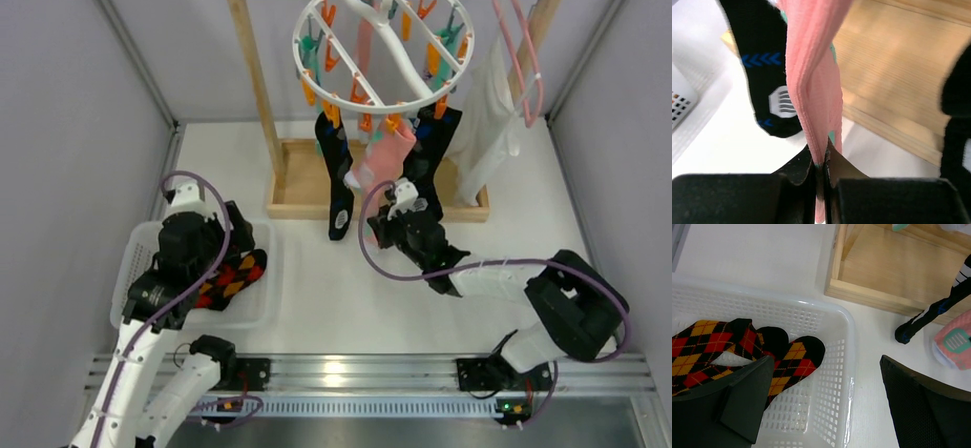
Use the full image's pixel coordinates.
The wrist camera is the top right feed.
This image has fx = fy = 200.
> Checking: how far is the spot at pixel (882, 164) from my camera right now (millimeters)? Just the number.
235
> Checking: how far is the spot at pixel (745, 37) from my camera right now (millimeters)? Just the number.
152
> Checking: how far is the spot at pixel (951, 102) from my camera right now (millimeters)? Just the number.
94
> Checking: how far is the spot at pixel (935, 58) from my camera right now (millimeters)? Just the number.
277
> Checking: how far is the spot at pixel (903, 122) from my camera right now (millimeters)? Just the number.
200
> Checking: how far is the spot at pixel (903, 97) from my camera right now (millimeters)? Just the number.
263
